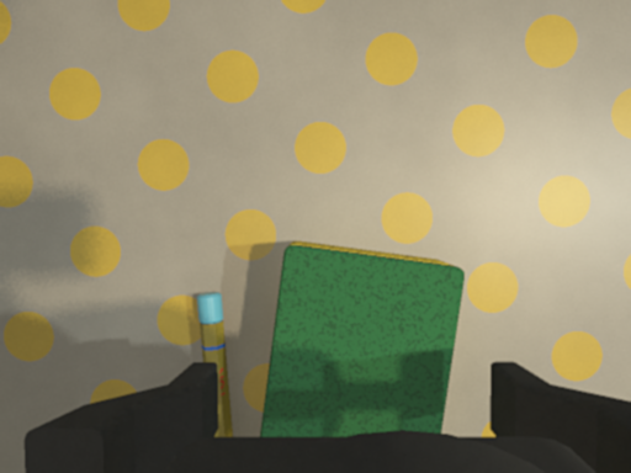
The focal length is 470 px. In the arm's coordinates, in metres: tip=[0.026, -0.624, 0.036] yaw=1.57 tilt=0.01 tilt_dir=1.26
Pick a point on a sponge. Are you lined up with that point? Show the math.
Sponge: at (360, 343)
Spot straight below the gripper: (349, 374)
Error right in the image ≈ 0.004 m
Error up in the image ≈ 0.012 m
Image right, in the arm's axes = (cos(yaw), sin(yaw)) = (cos(1.57), sin(1.57)) = (0.001, 1.000)
Image up, in the arm's axes = (-sin(yaw), cos(yaw)) = (-1.000, 0.001)
Move = error right * image right + error up * image up = 0.004 * (0.001, 1.000) + 0.012 * (-1.000, 0.001) = (-0.012, 0.004) m
New position = tip + move = (0.026, -0.624) + (-0.012, 0.004) = (0.014, -0.620) m
Distance to move = sqrt((-0.012)^2 + 0.004^2) = 0.013 m
Lined up (within 0.02 m)? 0.013 < 0.02, so yes
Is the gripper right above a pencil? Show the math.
Pencil: at (216, 352)
Spot straight below the gripper: (349, 374)
Error right in the image ≈ -0.055 m
Error up in the image ≈ 0.002 m
Image right, in the arm's axes = (cos(yaw), sin(yaw)) = (cos(1.57), sin(1.57)) = (0.001, 1.000)
Image up, in the arm's axes = (-sin(yaw), cos(yaw)) = (-1.000, 0.001)
Move = error right * image right + error up * image up = -0.055 * (0.001, 1.000) + 0.002 * (-1.000, 0.001) = (-0.002, -0.055) m
New position = tip + move = (0.026, -0.624) + (-0.002, -0.055) = (0.024, -0.679) m
Distance to move = sqrt((-0.002)^2 + (-0.055)^2) = 0.055 m
Lined up (within 0.02 m)? 0.055 >= 0.02, so no
